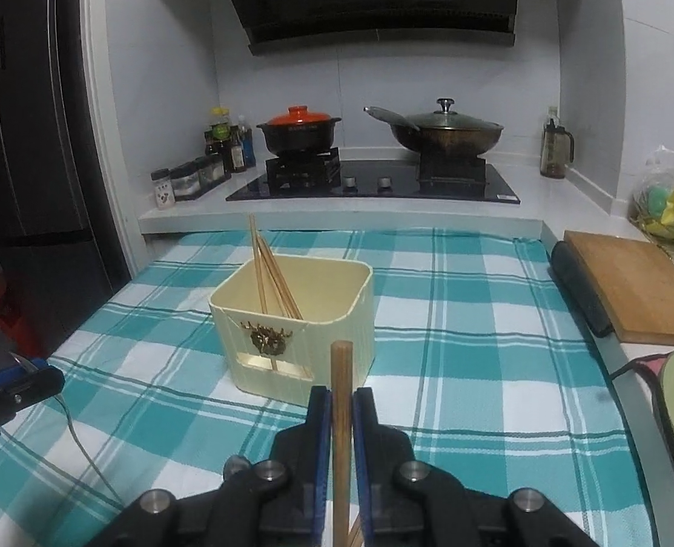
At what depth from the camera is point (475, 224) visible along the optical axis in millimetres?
749

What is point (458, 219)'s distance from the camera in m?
0.75

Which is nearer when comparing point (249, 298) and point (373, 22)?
point (249, 298)

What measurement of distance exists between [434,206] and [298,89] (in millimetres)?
768

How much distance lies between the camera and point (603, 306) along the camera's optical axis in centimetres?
40.3

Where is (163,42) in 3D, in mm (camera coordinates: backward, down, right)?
(-919, -744, -546)

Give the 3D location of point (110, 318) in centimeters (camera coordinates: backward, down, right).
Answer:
(-59.5, 7.7, -42.0)

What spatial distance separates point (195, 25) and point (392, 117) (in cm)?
89.4

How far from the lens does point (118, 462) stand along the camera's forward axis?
326mm

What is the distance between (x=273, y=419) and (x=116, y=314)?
1.363ft

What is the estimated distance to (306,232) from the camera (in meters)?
0.84

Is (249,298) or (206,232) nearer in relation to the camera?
(249,298)

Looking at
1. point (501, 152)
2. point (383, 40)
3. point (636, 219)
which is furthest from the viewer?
point (501, 152)

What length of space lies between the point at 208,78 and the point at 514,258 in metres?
1.20

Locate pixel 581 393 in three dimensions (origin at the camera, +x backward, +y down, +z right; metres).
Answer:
(-0.363, 0.141, 0.297)

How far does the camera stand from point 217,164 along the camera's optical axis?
45.61 inches

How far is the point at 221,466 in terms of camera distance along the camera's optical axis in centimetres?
33.1

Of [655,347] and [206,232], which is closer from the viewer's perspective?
[655,347]

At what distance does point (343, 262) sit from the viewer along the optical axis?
442mm

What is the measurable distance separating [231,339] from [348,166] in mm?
902

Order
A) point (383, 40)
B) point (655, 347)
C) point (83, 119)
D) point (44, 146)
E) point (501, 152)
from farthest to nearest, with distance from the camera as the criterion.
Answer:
1. point (501, 152)
2. point (383, 40)
3. point (44, 146)
4. point (83, 119)
5. point (655, 347)

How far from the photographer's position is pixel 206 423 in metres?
0.38

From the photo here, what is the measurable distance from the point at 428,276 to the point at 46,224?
1211 millimetres
